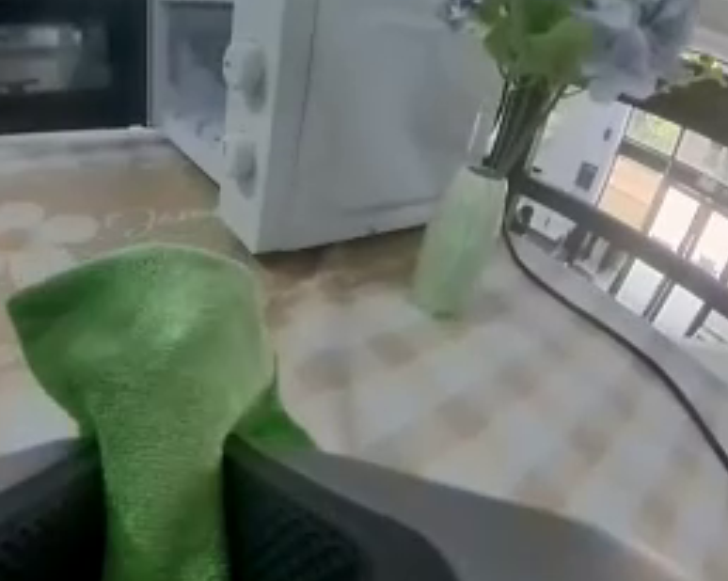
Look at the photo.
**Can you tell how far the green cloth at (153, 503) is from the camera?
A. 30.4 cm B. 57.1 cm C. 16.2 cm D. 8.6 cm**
D. 8.6 cm

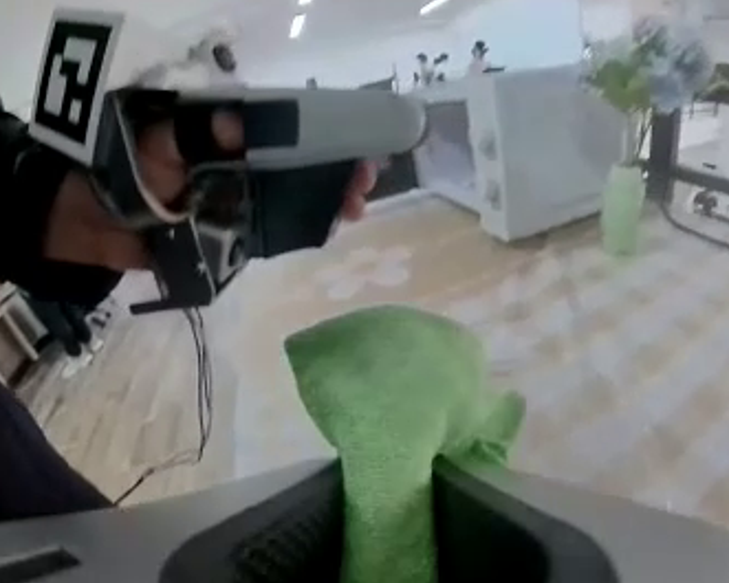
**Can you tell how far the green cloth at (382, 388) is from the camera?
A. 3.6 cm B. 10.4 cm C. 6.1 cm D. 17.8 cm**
B. 10.4 cm

